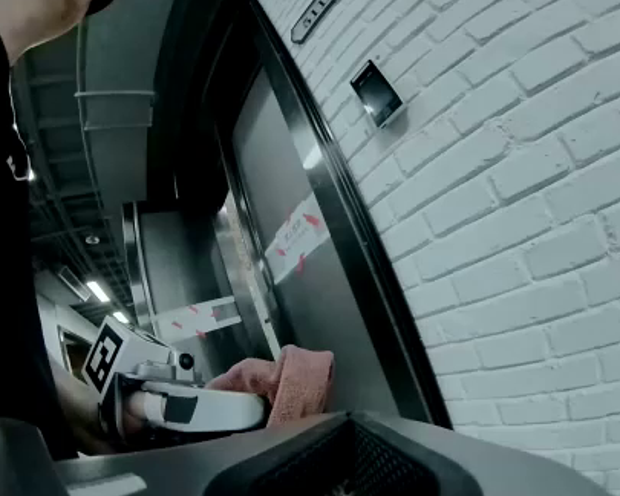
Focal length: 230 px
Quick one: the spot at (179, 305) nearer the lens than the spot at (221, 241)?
Yes
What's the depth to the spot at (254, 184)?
138.2 centimeters
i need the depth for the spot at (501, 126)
26.8 centimeters
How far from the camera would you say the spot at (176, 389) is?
14.4 centimeters
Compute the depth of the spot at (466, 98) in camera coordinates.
30.7 centimeters
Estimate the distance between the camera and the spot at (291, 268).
112.8 centimeters
